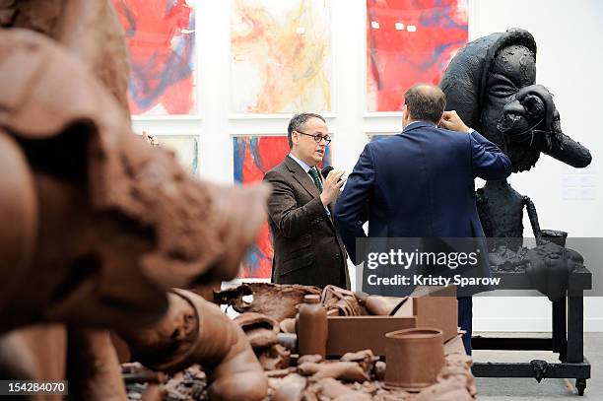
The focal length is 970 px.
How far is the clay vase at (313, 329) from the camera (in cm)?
314.6
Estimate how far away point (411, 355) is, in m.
2.881
